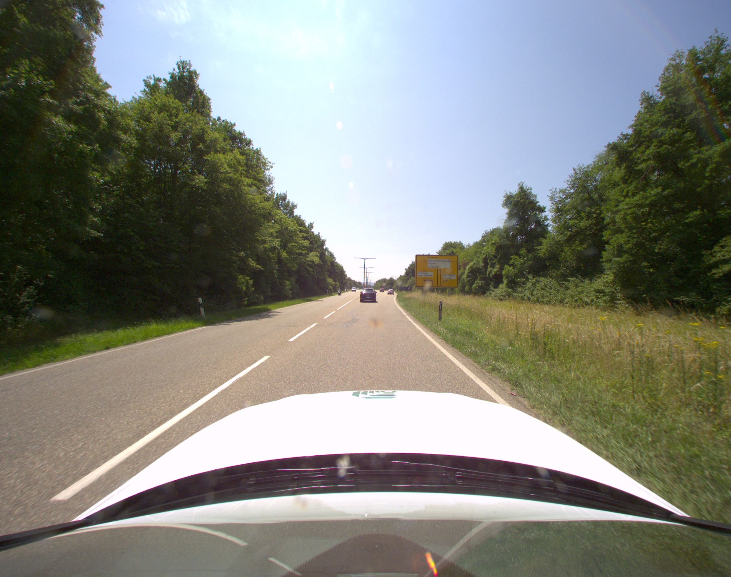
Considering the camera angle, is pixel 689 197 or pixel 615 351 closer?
pixel 615 351

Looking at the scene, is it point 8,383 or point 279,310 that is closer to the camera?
point 8,383

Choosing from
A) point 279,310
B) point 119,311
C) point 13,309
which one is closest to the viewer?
point 13,309

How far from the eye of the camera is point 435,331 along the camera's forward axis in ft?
30.7

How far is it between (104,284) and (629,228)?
94.2ft

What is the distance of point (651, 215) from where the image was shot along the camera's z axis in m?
15.2

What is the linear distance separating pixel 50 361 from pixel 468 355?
9063 mm

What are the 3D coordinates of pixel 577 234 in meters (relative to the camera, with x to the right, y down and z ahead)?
(20.43, -5.14, 27.08)

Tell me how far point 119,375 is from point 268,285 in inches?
1025

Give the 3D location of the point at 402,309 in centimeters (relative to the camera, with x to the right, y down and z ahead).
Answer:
(231, 162, 2022)

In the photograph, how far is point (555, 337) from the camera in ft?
19.4

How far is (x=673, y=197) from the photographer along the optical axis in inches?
578

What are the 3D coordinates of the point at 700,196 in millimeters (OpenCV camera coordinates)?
(19681, -5304, 16296)

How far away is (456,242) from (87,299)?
7191cm

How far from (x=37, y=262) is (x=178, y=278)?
853cm

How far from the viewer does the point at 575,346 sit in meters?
5.04

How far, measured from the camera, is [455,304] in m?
15.8

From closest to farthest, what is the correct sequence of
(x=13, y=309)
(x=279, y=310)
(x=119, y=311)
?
(x=13, y=309) → (x=119, y=311) → (x=279, y=310)

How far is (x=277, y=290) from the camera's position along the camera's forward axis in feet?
112

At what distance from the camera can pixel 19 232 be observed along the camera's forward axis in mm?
7632

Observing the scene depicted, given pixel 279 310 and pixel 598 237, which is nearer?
pixel 279 310

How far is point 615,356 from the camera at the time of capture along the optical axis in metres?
4.55

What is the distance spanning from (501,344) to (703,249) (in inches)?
712
